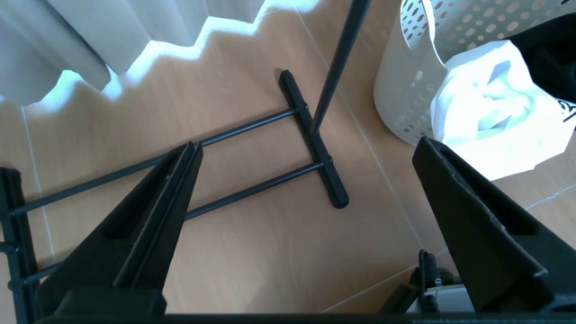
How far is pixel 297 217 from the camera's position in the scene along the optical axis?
75.2cm

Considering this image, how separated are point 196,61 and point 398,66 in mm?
560

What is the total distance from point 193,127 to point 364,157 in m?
0.474

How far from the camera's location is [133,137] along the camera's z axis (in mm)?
790

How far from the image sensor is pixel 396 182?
791 mm

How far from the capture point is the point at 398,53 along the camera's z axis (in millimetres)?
603

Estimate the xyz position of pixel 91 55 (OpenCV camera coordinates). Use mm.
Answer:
(-471, -255, 714)

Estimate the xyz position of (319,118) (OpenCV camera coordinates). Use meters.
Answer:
(0.075, -0.095, 0.665)

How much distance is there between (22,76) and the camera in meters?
0.714

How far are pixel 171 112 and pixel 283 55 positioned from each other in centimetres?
36.6

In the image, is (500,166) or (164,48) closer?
(500,166)

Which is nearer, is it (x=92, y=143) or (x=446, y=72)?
(x=446, y=72)

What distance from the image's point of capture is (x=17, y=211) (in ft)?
2.324

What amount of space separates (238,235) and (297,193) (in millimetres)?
181

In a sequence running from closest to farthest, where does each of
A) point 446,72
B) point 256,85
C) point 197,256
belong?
point 446,72
point 197,256
point 256,85

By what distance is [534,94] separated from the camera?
0.498 metres

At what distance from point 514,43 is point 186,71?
813 millimetres

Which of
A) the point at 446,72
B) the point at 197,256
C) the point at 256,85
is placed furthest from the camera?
the point at 256,85

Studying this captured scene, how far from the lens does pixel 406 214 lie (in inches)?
30.22

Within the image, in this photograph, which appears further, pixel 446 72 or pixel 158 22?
pixel 158 22

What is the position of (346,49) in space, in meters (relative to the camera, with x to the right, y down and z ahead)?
(0.089, -0.164, 0.440)

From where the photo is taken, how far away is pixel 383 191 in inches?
30.81

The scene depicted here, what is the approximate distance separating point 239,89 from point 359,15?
1.722 feet
